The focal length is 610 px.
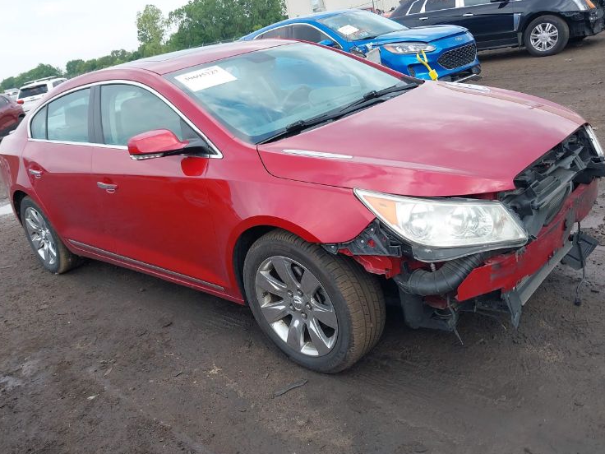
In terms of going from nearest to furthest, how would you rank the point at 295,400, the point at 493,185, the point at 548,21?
the point at 493,185 → the point at 295,400 → the point at 548,21

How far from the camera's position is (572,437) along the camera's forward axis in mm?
2610

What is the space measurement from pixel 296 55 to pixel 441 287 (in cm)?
227

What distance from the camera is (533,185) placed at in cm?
290

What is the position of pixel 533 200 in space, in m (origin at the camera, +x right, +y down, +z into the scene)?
(1.05, -0.12, 2.81)

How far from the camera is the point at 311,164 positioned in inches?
119

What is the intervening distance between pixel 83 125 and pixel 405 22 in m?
10.5

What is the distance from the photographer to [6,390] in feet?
12.5

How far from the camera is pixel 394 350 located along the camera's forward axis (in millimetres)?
3467

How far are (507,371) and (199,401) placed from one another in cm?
162

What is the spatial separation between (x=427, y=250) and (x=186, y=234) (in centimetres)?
162

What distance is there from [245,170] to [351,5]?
49633 mm

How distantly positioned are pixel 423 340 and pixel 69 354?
2.37m

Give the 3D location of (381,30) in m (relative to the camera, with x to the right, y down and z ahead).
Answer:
(1.36, -3.41, 10.53)

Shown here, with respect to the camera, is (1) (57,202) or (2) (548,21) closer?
(1) (57,202)

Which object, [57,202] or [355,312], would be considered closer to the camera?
[355,312]

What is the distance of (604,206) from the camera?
16.0ft

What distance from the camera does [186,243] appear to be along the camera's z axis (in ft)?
12.3

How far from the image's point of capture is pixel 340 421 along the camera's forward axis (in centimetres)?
297

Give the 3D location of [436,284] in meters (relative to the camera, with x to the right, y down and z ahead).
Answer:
(0.60, 0.25, 2.73)

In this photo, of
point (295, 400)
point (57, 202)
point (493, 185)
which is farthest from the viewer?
point (57, 202)

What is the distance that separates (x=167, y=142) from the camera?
3346 mm

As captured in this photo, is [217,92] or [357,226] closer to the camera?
[357,226]
